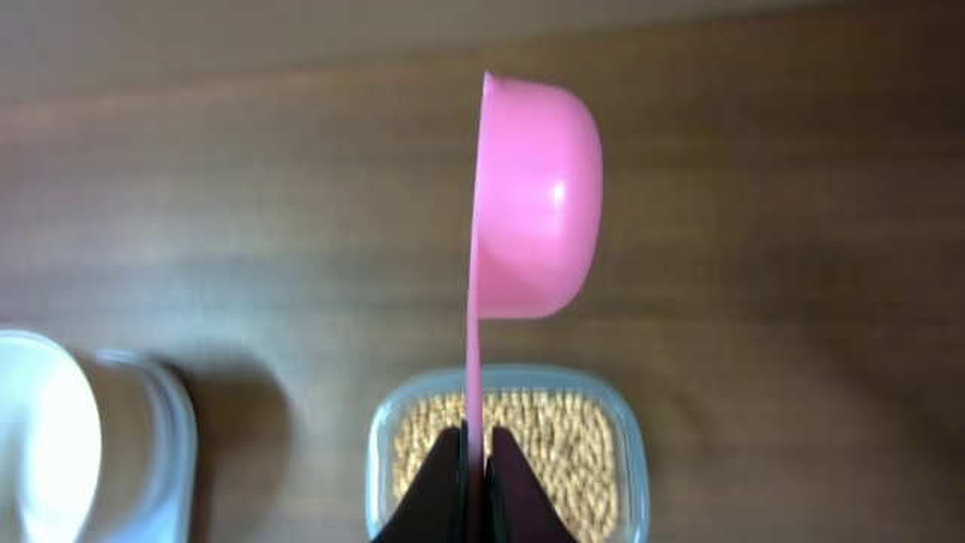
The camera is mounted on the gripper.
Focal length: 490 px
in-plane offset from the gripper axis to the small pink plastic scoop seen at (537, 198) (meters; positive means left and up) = -0.014, 0.040
